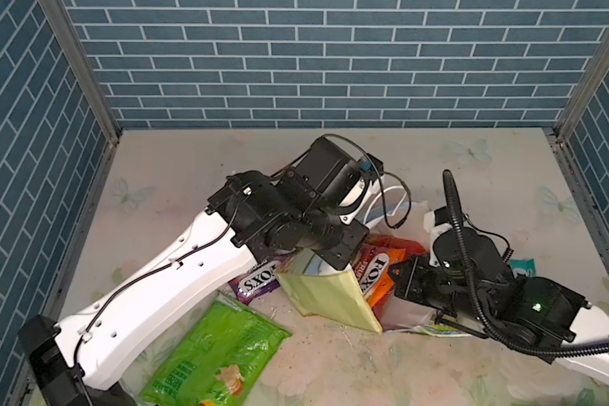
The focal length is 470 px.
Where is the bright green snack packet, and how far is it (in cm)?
(207, 375), 80.4 cm
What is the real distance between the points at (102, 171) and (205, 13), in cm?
50.3
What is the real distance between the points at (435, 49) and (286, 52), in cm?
34.0
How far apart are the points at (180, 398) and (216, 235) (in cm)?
48.0
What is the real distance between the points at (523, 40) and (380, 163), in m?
0.655
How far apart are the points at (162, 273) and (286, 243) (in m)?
0.123
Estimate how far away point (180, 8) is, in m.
1.001
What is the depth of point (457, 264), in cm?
55.2
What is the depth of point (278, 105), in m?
1.217
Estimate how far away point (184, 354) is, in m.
0.837
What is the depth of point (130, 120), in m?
1.247
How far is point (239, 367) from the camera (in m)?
0.811
